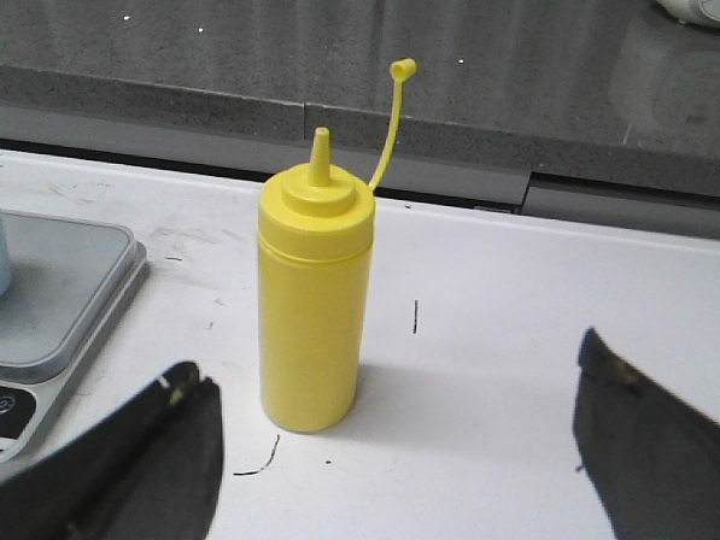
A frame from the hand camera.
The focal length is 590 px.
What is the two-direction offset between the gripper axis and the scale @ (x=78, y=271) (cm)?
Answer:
22.1 left / 10.2 down
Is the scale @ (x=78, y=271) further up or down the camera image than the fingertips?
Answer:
up
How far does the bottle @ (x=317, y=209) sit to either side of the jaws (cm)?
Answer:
3.6 left
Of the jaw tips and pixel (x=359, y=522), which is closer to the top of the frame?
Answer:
the jaw tips
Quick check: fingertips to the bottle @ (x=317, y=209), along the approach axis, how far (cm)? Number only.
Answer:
17.7
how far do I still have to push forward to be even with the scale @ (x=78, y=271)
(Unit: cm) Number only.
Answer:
29.2
